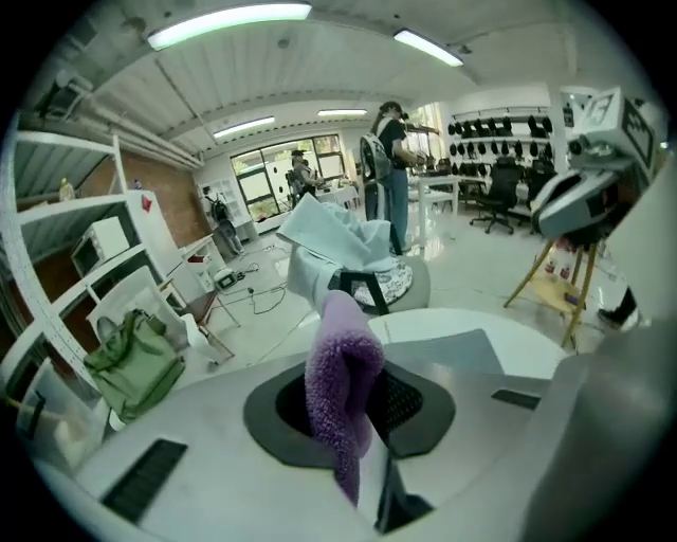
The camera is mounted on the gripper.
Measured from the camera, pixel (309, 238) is 23.8in away.
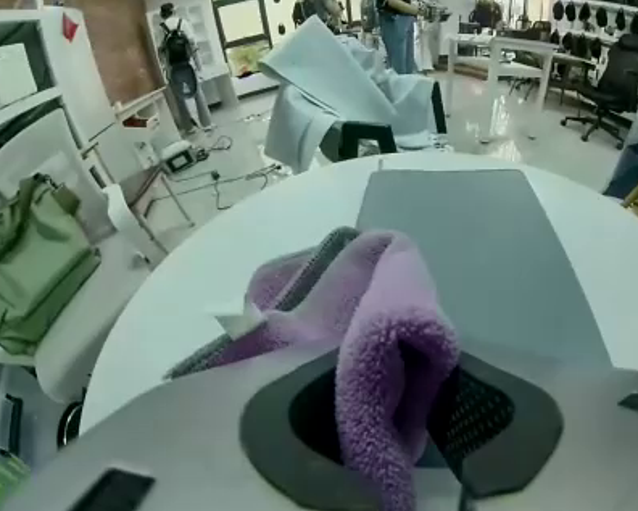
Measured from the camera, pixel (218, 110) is 156.7in away.
